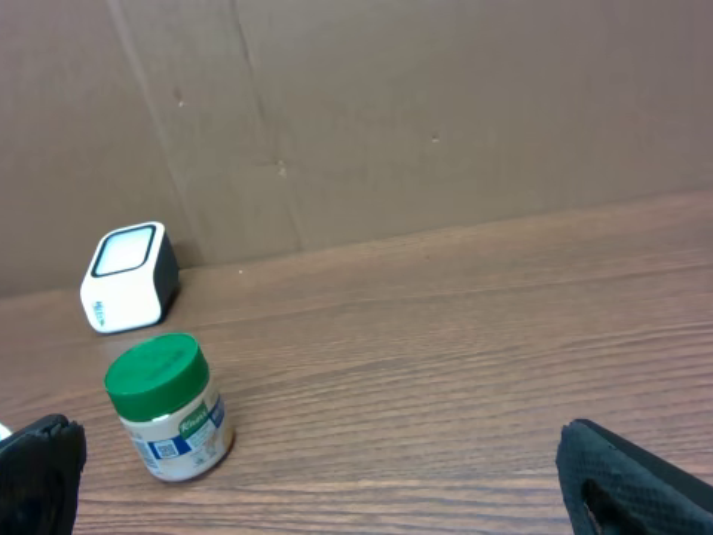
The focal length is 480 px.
between the point at [354, 345] and the point at [290, 78] which is further from camera
A. the point at [354, 345]
B. the point at [290, 78]
B.
Judging from the image, how far is the point at [290, 78] from the point at [287, 439]?
A. 9.1 in
B. 15.8 in
C. 27.3 in
B.
Is the point at [95, 60] or is the point at [287, 439] the farther one from the camera?
A. the point at [287, 439]
B. the point at [95, 60]
B.
How far back from the lens is the point at [392, 333]?
A. 83.5 in
B. 17.3 in
C. 183.7 in
D. 38.0 in
B.
Distance of the point at [462, 137] from the lens?
A. 11.6 in
B. 22.3 in
B.
Find the distance between the point at [366, 470] and the camera.
A. 12.2 in
B. 6.9 in
A.
